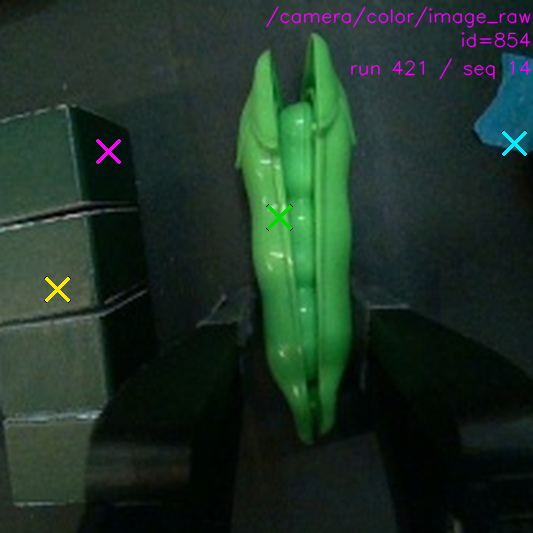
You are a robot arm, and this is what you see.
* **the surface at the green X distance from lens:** 11.0 centimetres
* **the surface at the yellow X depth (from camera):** 11.2 centimetres
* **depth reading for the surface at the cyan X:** 12.7 centimetres
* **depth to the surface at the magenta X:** 12.5 centimetres
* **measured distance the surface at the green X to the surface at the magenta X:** 5.7 centimetres
